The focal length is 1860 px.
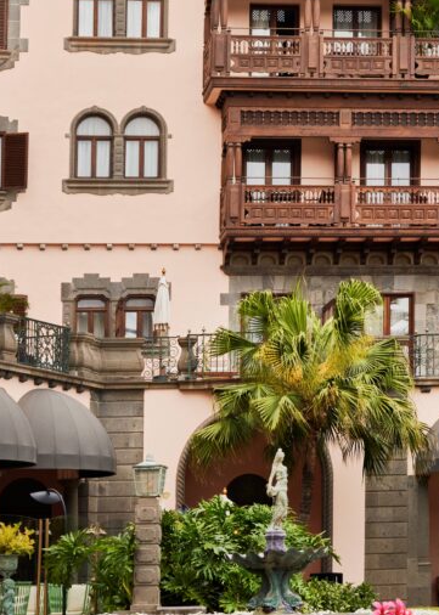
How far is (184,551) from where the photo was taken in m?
30.5

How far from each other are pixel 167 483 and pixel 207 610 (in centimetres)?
714

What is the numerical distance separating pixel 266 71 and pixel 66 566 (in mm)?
13736

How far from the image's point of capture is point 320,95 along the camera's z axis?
4073 centimetres

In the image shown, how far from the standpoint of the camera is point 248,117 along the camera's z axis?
4060 cm

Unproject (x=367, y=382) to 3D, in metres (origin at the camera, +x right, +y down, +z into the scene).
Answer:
(2.54, 1.28, 31.83)

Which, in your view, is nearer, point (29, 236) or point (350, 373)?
point (350, 373)

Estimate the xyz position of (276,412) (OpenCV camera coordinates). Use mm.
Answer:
(957, 1760, 31103)

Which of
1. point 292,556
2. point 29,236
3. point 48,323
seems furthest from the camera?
point 29,236

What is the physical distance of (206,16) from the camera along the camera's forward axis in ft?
137

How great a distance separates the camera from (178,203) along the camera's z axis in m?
41.3

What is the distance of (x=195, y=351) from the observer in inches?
1544

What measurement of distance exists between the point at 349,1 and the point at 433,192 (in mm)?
4833

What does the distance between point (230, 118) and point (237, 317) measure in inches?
172

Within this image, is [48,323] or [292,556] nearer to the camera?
[292,556]

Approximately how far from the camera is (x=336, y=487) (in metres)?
36.8

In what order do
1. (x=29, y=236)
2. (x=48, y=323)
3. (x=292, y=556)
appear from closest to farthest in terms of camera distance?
(x=292, y=556), (x=48, y=323), (x=29, y=236)

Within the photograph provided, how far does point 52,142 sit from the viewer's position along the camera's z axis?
4117 centimetres

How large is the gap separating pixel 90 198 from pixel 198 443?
940cm

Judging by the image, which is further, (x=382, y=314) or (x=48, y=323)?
(x=382, y=314)

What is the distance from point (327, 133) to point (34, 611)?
1516 centimetres

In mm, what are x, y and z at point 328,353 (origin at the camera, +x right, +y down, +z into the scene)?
(1878, 782, 31875)

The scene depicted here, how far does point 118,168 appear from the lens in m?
41.2
